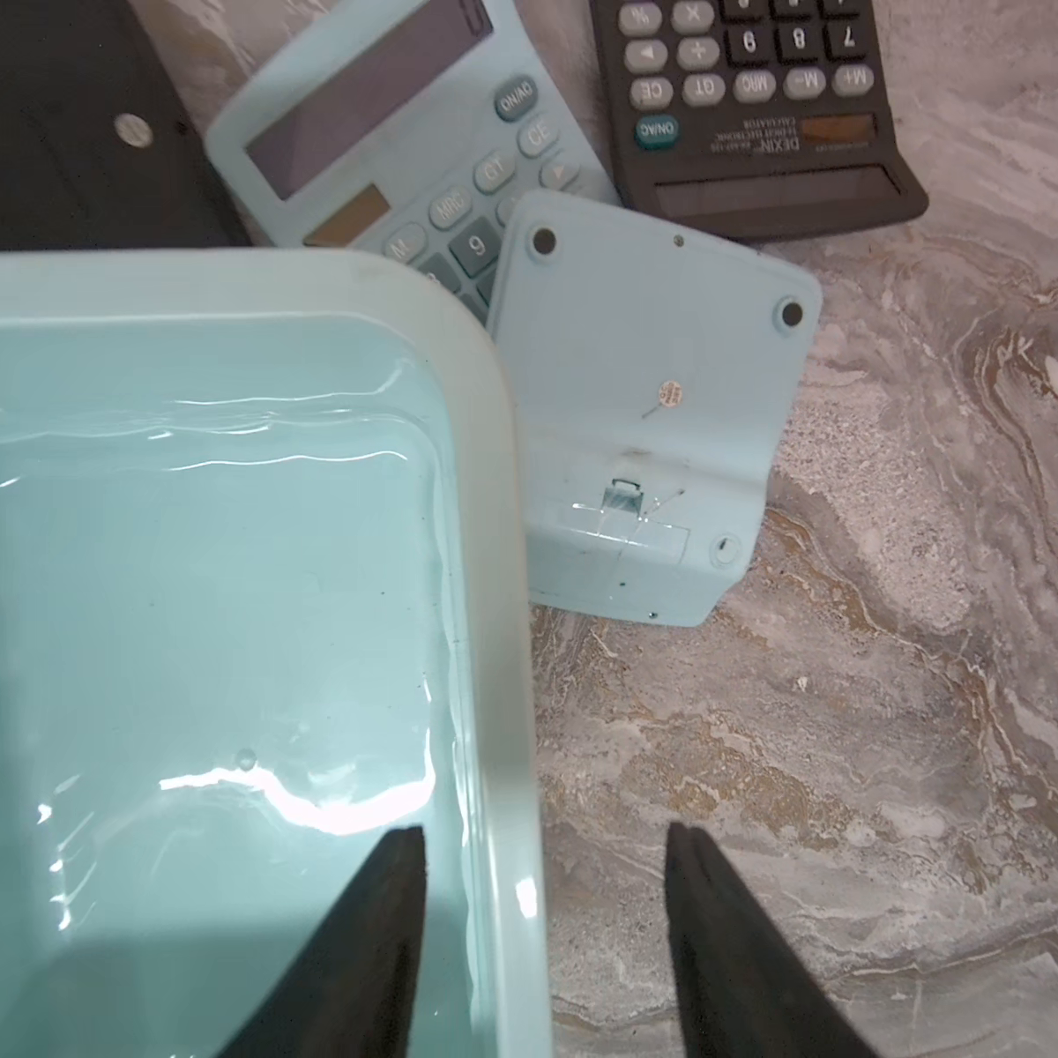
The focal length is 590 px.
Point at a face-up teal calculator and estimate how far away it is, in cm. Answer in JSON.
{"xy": [382, 145], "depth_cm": 21.6}
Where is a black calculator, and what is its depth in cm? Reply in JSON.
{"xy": [752, 126], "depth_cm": 24.1}
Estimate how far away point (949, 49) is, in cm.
27.8
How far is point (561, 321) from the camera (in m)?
0.210
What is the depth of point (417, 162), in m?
0.220
